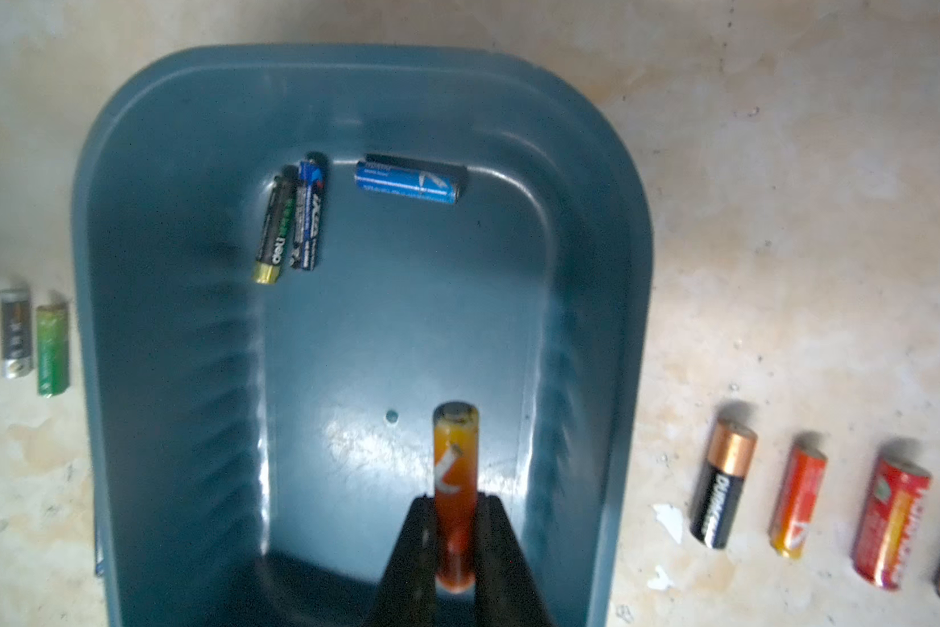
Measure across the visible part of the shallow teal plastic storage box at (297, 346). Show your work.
Physical size ≈ 16.1 cm
Endpoints: (81, 346), (643, 346)
Apparent size = 643 − 81 = 562 px
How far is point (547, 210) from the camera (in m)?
0.153
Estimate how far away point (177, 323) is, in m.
0.147
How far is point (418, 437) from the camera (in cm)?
17.6
